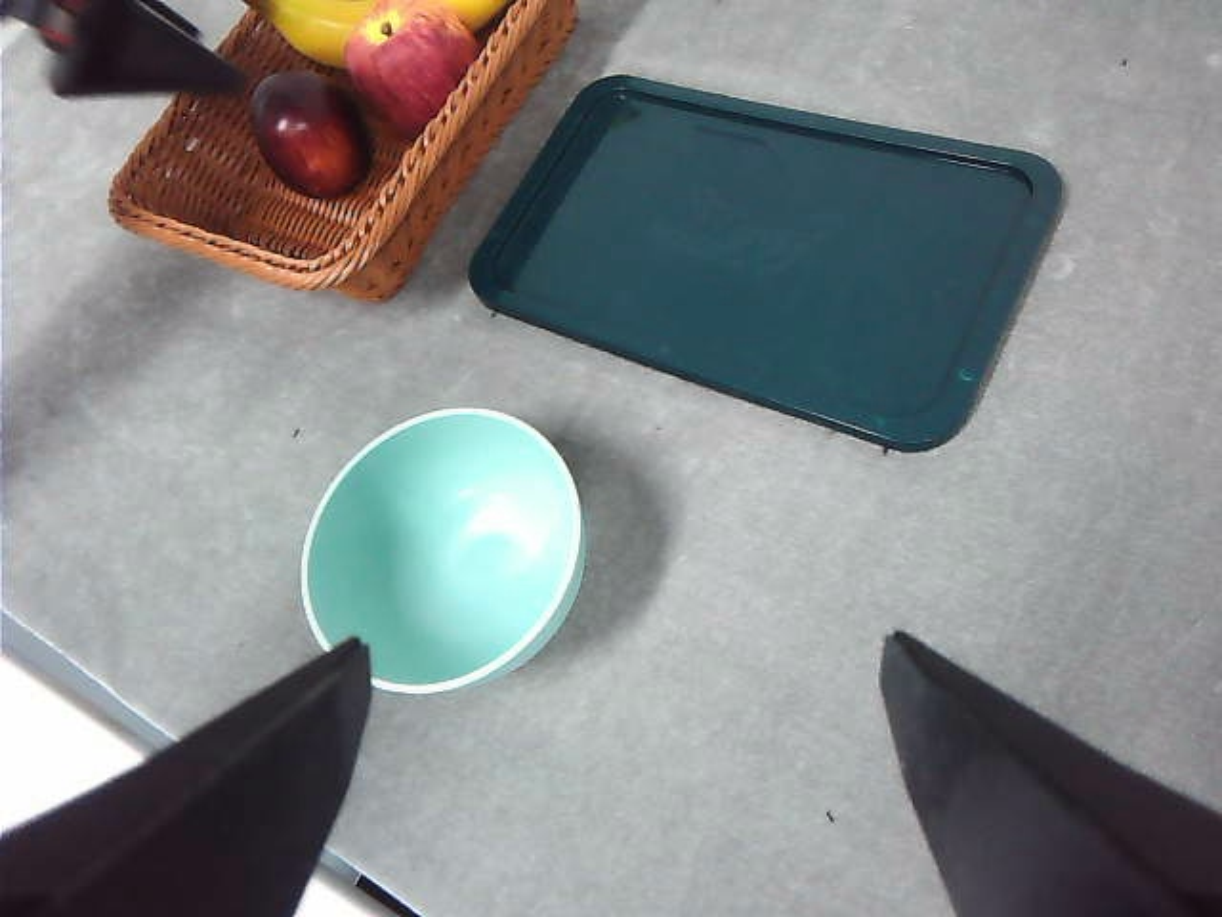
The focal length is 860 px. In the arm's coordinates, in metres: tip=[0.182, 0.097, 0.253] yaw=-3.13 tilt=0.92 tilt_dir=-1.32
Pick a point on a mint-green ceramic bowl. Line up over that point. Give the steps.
Mint-green ceramic bowl: pixel (443, 551)
Spot straight below the gripper: (807, 833)
Error right in the image ≈ -0.153 m
Error up in the image ≈ 0.122 m
Image right, in the arm's axes = (cos(yaw), sin(yaw)) = (cos(-3.13), sin(-3.13)) = (-1.000, -0.012)
Image up, in the arm's axes = (-sin(yaw), cos(yaw)) = (0.012, -1.000)
Move = error right × image right + error up × image up = -0.153 × (-1.000, -0.012) + 0.122 × (0.012, -1.000) = (0.154, -0.120) m
New position = tip + move = (0.182, 0.097) + (0.154, -0.120) = (0.336, -0.023) m
Distance to move = √(0.154² + (-0.120)²) = 0.195 m
Lined up before the move (within 0.02 m)? 0.195 ≥ 0.02, so no
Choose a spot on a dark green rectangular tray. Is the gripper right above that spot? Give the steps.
Dark green rectangular tray: pixel (772, 249)
Spot straight below the gripper: (807, 833)
Error right in the image ≈ 0.010 m, ignoring height (the point only appears left of the landing spot because of the viewpoint)
Error up in the image ≈ 0.265 m
Image right, in the arm's axes = (cos(yaw), sin(yaw)) = (cos(-3.13), sin(-3.13)) = (-1.000, -0.012)
Image up, in the arm's axes = (-sin(yaw), cos(yaw)) = (0.012, -1.000)
Move = error right × image right + error up × image up = 0.010 × (-1.000, -0.012) + 0.265 × (0.012, -1.000) = (-0.007, -0.265) m
New position = tip + move = (0.182, 0.097) + (-0.007, -0.265) = (0.175, -0.168) m
Distance to move = √((-0.007)² + (-0.265)²) = 0.265 m
Lined up (within 0.02 m)? 0.265 ≥ 0.02, so no
